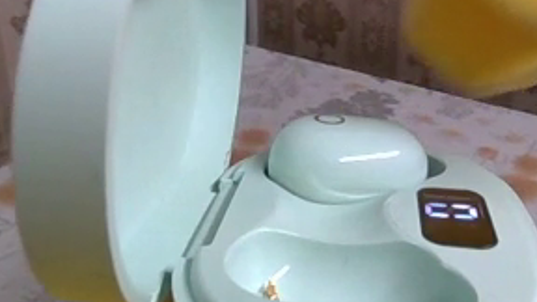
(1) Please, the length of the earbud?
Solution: 2.0 cm
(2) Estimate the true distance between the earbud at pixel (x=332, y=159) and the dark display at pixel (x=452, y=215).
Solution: 1.6 cm
